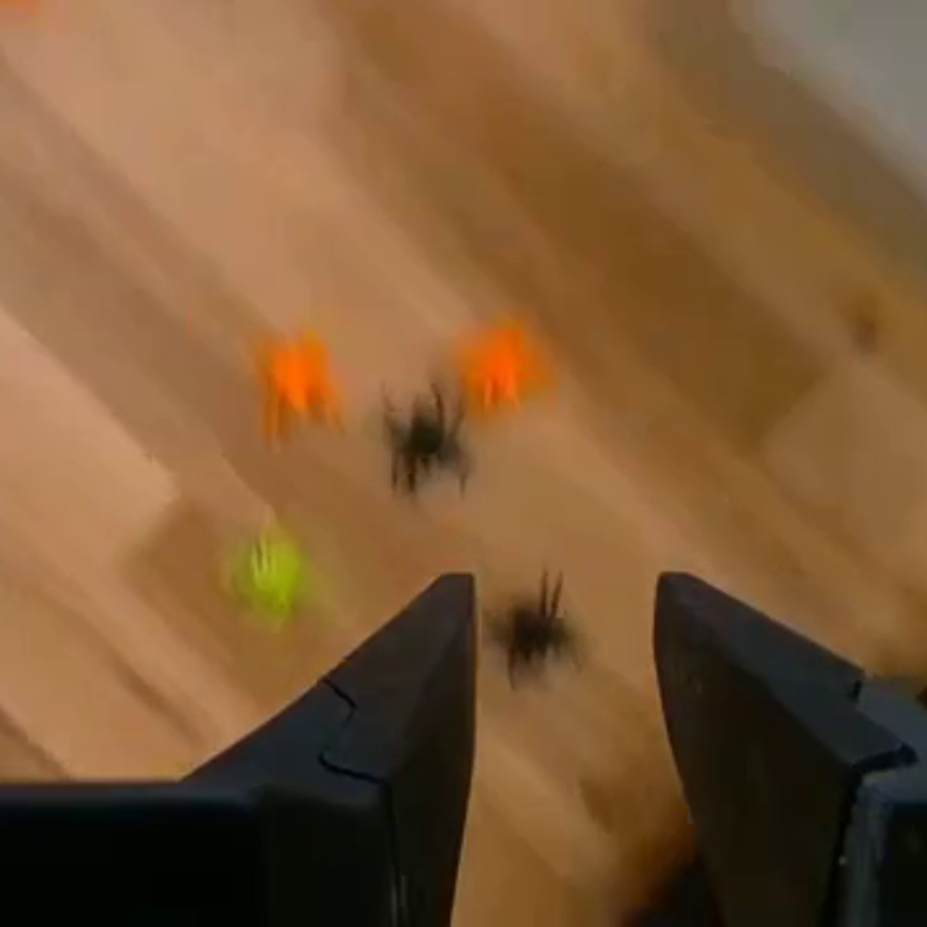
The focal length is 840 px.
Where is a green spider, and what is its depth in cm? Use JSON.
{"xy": [271, 565], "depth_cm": 25.5}
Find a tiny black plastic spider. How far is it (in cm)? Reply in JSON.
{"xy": [536, 639], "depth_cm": 25.4}
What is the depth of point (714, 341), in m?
0.255
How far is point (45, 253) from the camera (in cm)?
25.5
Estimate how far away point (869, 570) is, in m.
0.254
